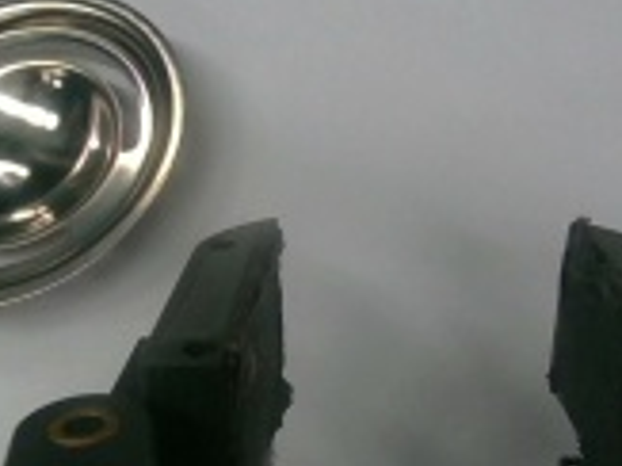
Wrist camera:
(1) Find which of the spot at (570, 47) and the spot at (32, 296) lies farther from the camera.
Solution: The spot at (570, 47) is more distant.
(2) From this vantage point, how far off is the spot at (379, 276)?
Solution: 6.0 in, roughly.
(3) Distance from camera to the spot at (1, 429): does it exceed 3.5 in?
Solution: yes
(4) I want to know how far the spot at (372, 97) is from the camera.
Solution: Depth: 6.8 in.
